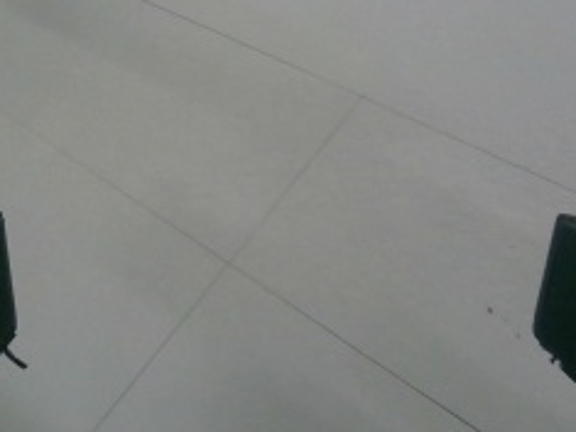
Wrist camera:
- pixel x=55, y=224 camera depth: 0.209 m.
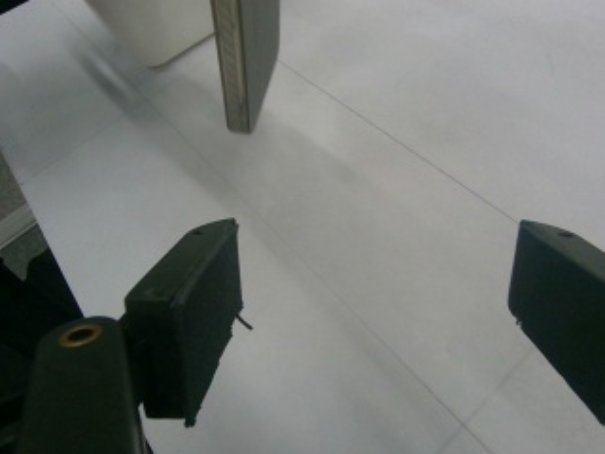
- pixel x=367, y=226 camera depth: 0.223 m.
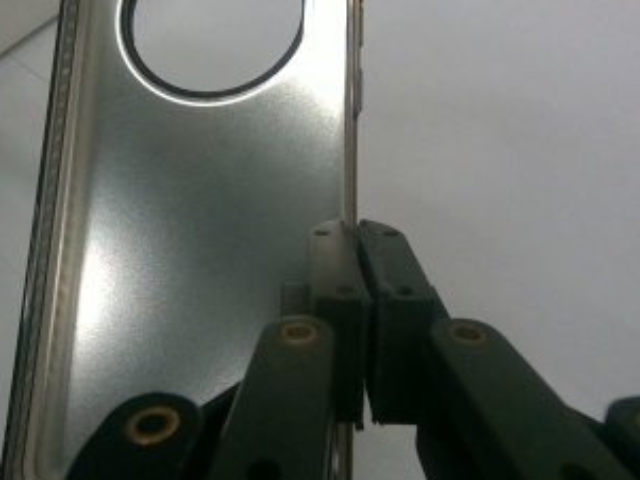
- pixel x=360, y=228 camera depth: 0.099 m.
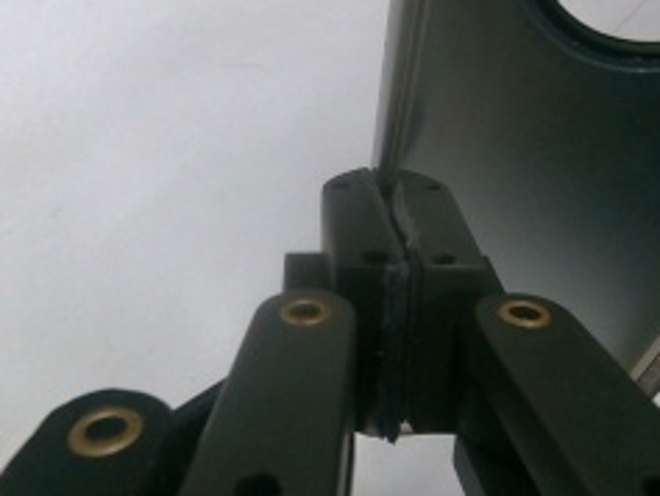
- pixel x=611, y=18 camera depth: 0.339 m.
